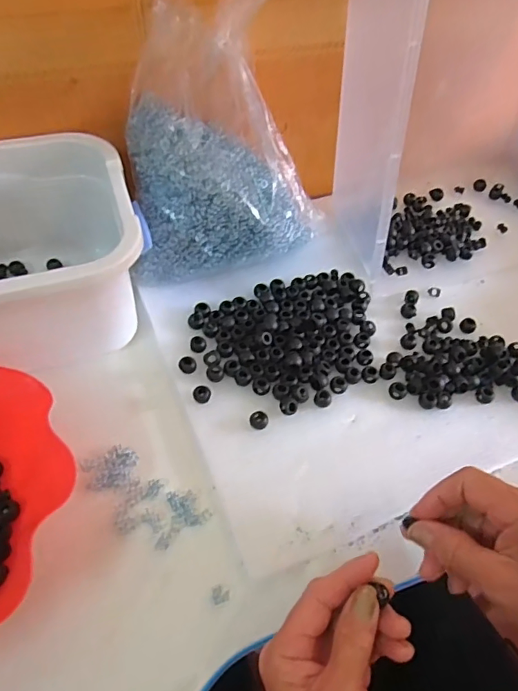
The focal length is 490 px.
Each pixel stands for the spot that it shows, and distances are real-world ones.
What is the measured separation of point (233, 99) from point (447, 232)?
27.2 centimetres

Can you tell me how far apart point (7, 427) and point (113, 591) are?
153mm

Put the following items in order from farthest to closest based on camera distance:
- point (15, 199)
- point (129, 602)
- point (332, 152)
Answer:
point (332, 152), point (15, 199), point (129, 602)

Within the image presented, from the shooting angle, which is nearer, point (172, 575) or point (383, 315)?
point (172, 575)

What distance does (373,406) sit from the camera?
1.380 ft

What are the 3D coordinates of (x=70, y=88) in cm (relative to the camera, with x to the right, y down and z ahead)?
(-16.6, -22.5, 44.9)

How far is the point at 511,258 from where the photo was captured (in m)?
0.546

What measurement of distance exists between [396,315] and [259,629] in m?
0.311

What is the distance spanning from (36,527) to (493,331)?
1.427ft

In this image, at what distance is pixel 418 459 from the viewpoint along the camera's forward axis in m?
0.398

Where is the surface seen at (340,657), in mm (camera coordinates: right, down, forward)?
(47, 179, 266)

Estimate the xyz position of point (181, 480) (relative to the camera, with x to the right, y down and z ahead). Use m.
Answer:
(-0.062, 0.108, 0.382)

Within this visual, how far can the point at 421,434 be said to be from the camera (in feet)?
1.339

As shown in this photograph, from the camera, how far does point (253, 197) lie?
469 mm

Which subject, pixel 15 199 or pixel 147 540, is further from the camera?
pixel 15 199

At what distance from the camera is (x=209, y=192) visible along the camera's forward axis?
1.482 ft

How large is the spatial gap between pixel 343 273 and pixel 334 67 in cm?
20.1

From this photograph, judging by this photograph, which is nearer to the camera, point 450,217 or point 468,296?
point 468,296

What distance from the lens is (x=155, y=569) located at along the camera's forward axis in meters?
0.343

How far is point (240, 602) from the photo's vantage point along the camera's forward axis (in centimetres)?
33.2

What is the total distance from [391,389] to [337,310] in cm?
9.6

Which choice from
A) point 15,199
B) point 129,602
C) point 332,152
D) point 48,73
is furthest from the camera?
point 332,152

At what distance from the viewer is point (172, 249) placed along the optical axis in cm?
47.2
